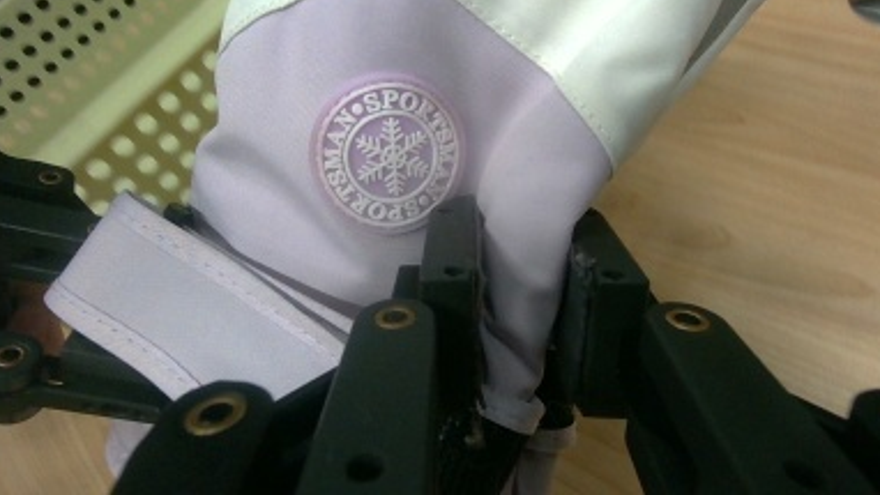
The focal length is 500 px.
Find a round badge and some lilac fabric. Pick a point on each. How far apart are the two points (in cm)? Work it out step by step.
Round badge: pixel (390, 155), depth ~ 9.1 cm
Lilac fabric: pixel (517, 323), depth ~ 8.9 cm
Offset in the image plane ~ 3.8 cm
Depth offset = 9.1 - 8.9 = 0.2 cm
Straight-line distance = sqrt(offset in the image plane**2 + depth offset**2) = sqrt(3.8**2 + 0.2**2) = 3.8 cm
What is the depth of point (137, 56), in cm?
40.2
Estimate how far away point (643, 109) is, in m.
0.088
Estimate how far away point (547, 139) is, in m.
0.088
